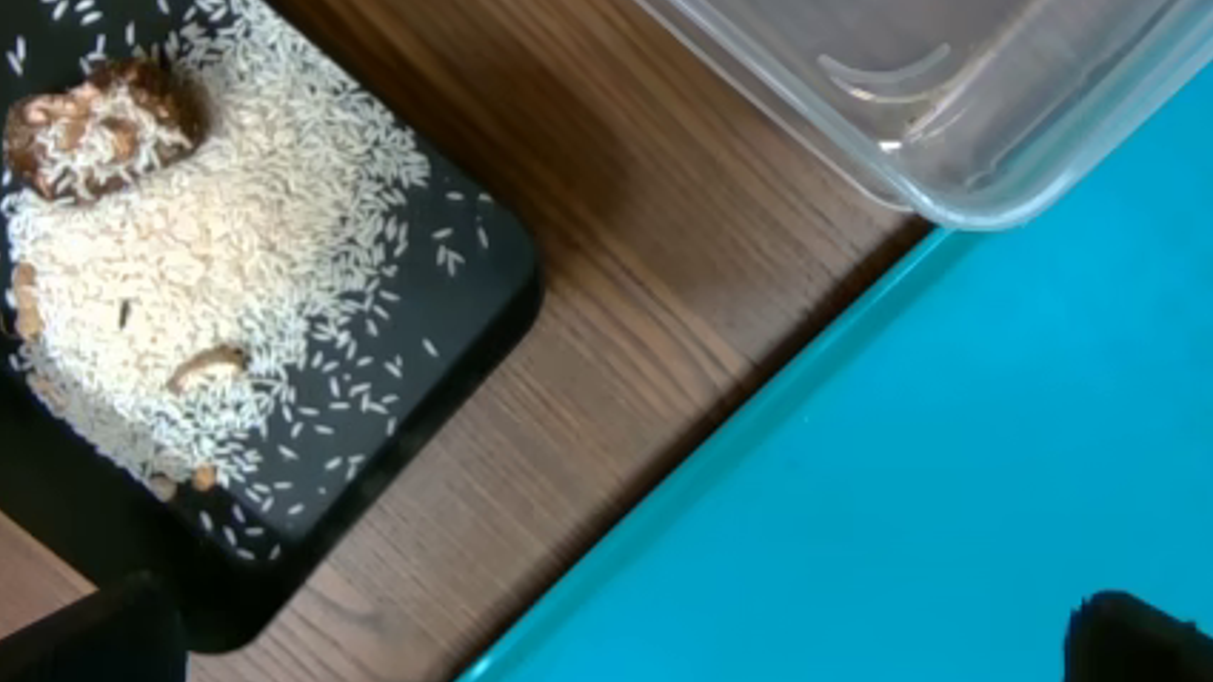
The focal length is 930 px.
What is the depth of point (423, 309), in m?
0.31
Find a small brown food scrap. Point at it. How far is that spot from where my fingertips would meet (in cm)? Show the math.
Where the fingertips would meet: pixel (617, 628), depth ≈ 9.5 cm
Small brown food scrap: pixel (95, 135), depth ≈ 28.4 cm
Ahead = object depth − fingertip depth = 28.4 − 9.5 = 18.9 cm
Right of the fingertips ≈ -16.3 cm
Down from the fingertips ≈ -8.5 cm
Total distance = √(ahead² + right² + down²) = √(18.9² + (-16.3)² + (-8.5)²) = 26.4 cm
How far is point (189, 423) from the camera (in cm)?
32.5
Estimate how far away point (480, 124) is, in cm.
30.3
